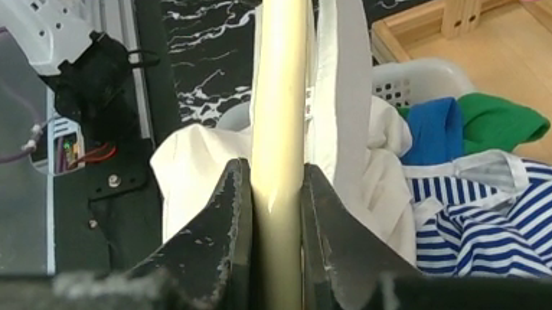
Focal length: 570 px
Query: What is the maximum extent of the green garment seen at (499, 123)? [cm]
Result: 7.2
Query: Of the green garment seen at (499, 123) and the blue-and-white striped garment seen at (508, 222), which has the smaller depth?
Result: blue-and-white striped garment
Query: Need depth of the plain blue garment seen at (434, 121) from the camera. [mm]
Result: 536
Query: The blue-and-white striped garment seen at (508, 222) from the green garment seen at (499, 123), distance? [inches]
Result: 4.3
